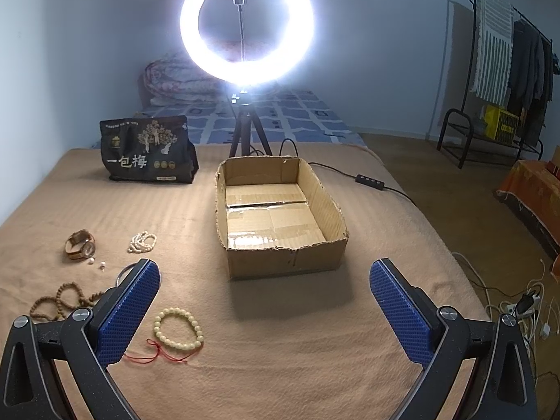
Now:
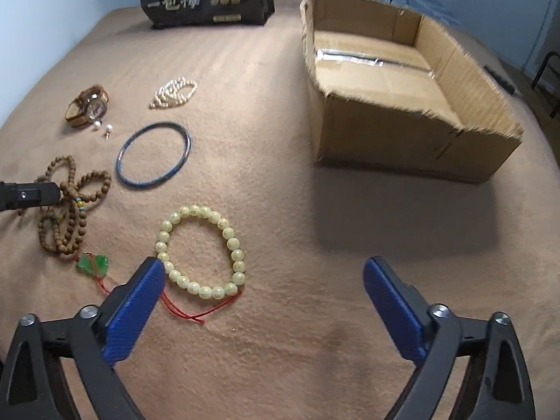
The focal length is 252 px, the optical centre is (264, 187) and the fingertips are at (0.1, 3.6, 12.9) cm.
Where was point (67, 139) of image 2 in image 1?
[68, 267]
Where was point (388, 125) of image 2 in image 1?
[257, 258]
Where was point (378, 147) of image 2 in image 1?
[258, 268]
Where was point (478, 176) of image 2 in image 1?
[330, 266]
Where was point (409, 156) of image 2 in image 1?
[277, 268]
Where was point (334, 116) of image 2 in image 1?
[232, 259]
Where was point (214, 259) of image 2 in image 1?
[186, 332]
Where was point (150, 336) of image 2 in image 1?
[158, 375]
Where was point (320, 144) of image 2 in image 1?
[229, 271]
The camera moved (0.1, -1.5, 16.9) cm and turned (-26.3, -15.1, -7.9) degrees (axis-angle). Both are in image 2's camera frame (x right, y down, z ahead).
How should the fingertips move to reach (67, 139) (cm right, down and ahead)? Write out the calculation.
Same point in image 1: (68, 267)
Lens distortion: too large to triangulate
Depth ≈ 22.5 cm
Right of the camera ≈ -23.2 cm
Down from the camera ≈ -5.6 cm
From the fingertips = (right, down, depth) − fingertips = (-23.2, -5.6, 22.5) − (0.1, 3.6, 12.9) = (-23.3, -9.2, 9.6) cm
Between the fingers? no
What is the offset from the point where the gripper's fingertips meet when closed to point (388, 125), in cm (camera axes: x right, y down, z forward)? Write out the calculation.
Same point in image 1: (257, 258)
Lens distortion: too large to triangulate
Depth ≈ 12.5 cm
Right of the camera ≈ 6.9 cm
Down from the camera ≈ -3.5 cm
From the fingertips = (right, down, depth) − fingertips = (6.9, -3.5, 12.5) − (0.1, 3.6, 12.9) = (6.8, -7.1, -0.4) cm
Between the fingers? no
